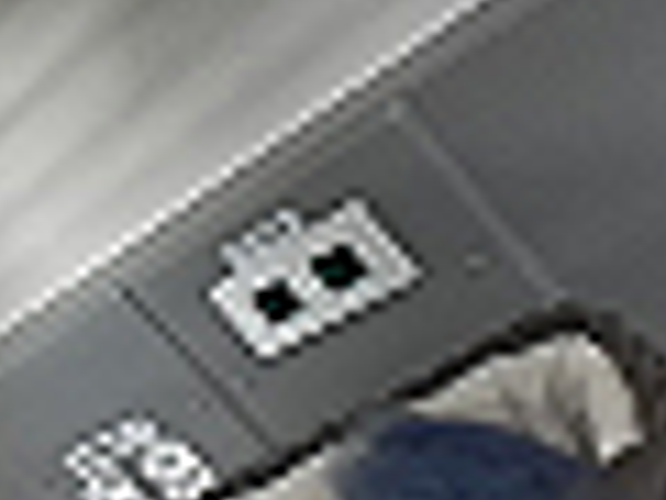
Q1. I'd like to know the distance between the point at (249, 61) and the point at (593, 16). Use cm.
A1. About 11.9 cm

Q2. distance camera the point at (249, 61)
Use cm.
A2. About 34.3 cm

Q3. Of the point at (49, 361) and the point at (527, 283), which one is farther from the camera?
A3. The point at (49, 361)

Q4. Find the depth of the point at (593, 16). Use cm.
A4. About 26.9 cm

